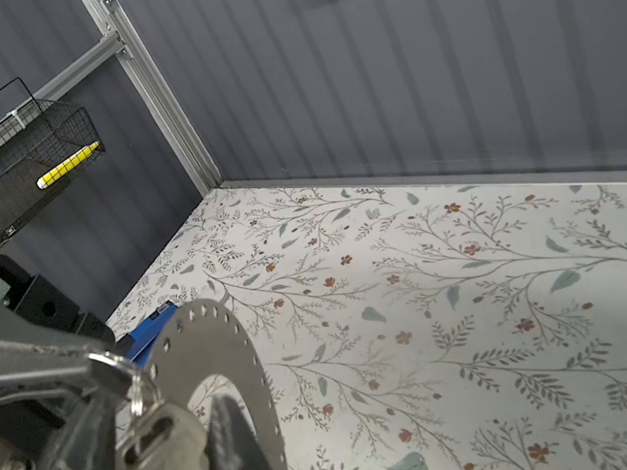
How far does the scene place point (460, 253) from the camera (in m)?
0.62

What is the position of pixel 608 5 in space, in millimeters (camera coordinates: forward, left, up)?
(523, -271, 214)

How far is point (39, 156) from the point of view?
673 mm

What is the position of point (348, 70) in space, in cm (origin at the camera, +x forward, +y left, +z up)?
(68.5, -4.7, 22.8)

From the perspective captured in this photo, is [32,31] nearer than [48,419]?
No

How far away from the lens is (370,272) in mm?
644

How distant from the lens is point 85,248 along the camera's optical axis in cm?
78.5

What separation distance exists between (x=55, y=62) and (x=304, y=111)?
466 mm

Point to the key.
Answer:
(160, 451)

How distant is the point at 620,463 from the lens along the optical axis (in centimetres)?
43.4

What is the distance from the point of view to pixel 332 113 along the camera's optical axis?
755 mm

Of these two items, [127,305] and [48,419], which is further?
[127,305]

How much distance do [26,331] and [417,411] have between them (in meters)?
0.43

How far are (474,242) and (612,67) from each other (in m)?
0.21

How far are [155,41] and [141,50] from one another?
42 millimetres

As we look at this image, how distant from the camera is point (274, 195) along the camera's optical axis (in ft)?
2.83

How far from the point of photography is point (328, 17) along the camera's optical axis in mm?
634

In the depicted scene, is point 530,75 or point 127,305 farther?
point 127,305
